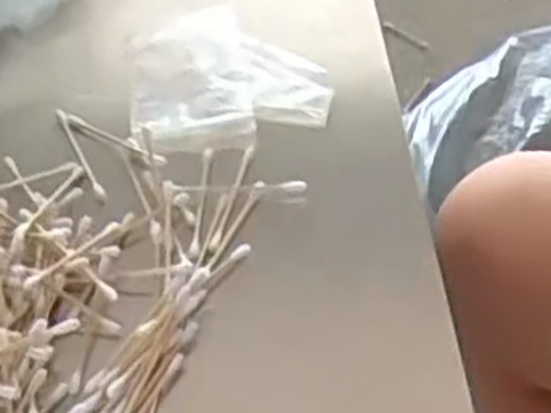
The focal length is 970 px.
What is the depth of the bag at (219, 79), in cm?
53.8
